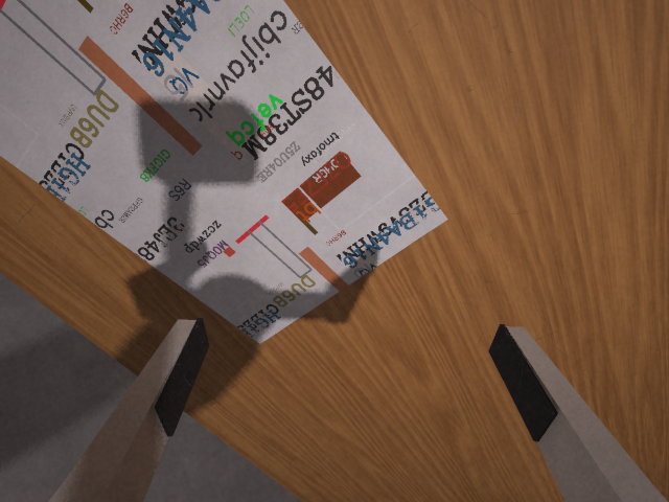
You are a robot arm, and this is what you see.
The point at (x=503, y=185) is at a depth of 23.5 cm.
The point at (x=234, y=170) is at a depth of 23.1 cm.
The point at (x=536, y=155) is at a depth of 22.4 cm.
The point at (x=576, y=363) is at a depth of 33.3 cm.
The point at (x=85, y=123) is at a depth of 21.6 cm.
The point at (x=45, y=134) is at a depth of 22.0 cm.
